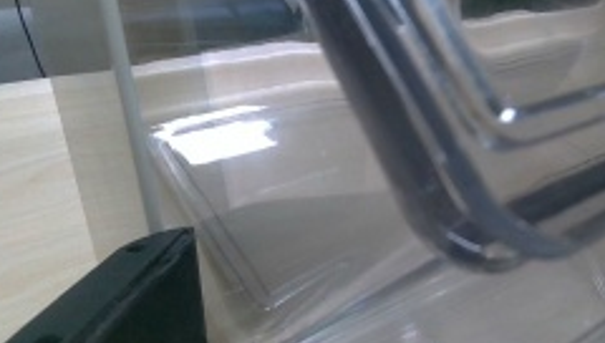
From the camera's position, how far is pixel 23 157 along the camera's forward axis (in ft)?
1.174

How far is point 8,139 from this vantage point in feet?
1.218

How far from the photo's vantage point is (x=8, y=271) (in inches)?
11.34

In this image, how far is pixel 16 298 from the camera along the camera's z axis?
0.901 feet

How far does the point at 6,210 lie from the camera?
1.052 ft

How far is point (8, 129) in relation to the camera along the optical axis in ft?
1.244

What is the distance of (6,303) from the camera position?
10.70 inches
